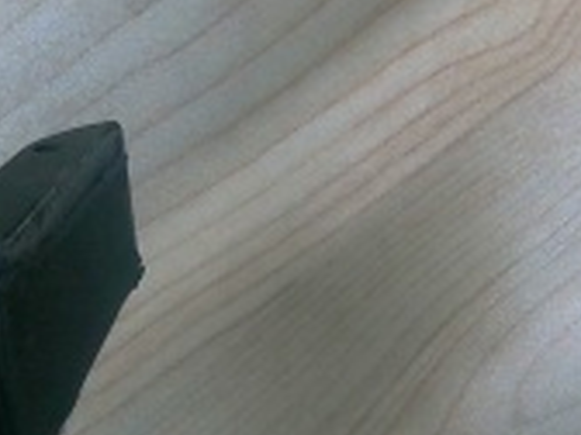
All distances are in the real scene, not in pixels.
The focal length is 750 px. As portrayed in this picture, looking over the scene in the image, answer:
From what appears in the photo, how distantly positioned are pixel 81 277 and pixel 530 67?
90 mm

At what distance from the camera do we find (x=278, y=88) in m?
0.137

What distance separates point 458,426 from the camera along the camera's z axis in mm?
135

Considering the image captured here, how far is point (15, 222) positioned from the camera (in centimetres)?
8.1

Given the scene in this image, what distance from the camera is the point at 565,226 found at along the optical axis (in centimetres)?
13.6

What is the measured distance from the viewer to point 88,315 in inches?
3.78

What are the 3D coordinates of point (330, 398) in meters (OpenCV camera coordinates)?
(0.007, 0.032, 0.136)

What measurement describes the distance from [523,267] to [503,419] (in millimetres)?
28

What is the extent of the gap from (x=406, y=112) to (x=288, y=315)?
0.043 metres

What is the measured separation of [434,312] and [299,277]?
0.025 meters

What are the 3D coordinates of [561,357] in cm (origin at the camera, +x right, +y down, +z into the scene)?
(5.0, 2.6, 13.5)

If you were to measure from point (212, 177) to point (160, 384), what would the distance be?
0.124 feet

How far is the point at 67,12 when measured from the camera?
0.138 meters

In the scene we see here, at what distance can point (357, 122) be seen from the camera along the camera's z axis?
137 mm

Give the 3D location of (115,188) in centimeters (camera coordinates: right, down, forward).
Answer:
(-2.3, -0.4, 10.3)

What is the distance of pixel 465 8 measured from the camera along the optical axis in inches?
5.39

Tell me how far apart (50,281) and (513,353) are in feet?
0.281

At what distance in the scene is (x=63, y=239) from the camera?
0.288ft
